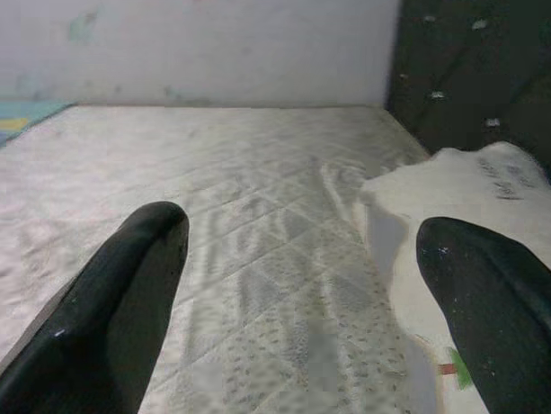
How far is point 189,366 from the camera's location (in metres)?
0.460

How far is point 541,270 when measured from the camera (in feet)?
0.219

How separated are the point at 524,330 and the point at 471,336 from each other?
0.017 metres

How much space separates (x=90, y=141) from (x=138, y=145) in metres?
0.148

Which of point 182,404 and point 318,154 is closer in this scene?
point 182,404

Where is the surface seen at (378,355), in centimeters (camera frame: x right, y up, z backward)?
(13.8, -19.7, -48.5)

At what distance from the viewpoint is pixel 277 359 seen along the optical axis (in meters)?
0.473

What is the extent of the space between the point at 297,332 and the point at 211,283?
0.527ft

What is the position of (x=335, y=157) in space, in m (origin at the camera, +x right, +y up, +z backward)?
(0.166, 0.134, -1.000)

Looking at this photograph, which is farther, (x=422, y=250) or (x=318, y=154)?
(x=318, y=154)

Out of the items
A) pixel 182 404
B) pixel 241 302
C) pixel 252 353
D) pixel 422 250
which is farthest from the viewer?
pixel 241 302

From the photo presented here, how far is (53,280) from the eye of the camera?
1.932 feet

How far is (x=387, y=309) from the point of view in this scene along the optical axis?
0.557 metres

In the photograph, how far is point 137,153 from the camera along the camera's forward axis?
3.313 ft

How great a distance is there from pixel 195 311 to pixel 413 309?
0.301 metres

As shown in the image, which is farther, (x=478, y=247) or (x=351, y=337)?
(x=351, y=337)

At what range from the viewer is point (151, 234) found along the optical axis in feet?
0.262

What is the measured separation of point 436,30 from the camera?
0.957 meters

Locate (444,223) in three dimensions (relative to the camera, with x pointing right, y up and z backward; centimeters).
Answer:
(4.3, -0.4, -9.2)

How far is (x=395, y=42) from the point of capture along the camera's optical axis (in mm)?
1249

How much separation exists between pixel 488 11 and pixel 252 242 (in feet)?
2.228

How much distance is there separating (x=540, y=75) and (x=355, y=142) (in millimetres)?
525

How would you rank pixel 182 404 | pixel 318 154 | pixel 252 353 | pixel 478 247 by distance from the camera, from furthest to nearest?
pixel 318 154, pixel 252 353, pixel 182 404, pixel 478 247
